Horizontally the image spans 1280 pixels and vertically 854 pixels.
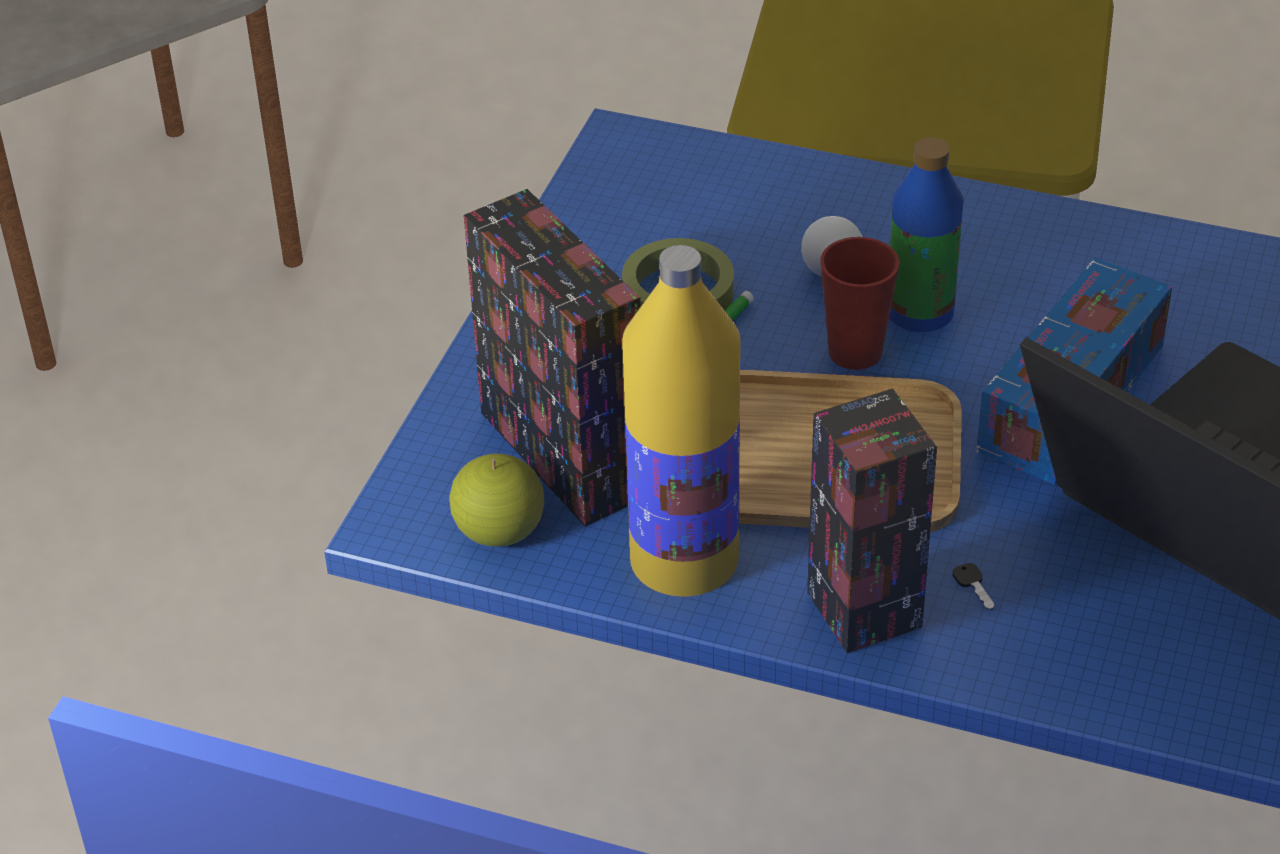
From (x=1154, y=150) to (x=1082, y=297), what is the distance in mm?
1628

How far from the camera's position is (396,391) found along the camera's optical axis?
3.337 meters

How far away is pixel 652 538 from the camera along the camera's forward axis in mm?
1951

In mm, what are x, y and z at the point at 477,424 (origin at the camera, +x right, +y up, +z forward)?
(-139, 2, 2138)

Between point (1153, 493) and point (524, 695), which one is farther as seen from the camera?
point (524, 695)

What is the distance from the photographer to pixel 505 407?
2091 millimetres

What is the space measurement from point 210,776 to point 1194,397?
936 millimetres

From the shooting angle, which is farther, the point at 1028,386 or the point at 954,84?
the point at 954,84

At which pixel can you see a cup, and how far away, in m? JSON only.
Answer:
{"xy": [858, 299], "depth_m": 2.113}

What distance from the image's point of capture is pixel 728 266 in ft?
7.377

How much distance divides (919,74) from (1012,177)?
0.222 meters

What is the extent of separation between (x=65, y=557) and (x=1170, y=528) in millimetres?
1629

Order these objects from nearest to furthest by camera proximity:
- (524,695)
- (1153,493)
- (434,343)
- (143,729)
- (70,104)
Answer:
(143,729), (1153,493), (524,695), (434,343), (70,104)

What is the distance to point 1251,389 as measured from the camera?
6.992 ft

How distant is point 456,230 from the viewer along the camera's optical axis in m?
3.587

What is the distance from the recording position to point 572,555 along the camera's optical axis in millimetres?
2022

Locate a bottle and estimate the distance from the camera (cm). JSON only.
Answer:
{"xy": [682, 433], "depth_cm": 186.4}

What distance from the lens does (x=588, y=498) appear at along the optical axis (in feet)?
6.643

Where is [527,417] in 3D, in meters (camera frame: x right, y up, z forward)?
(-0.093, 0.008, 2.057)
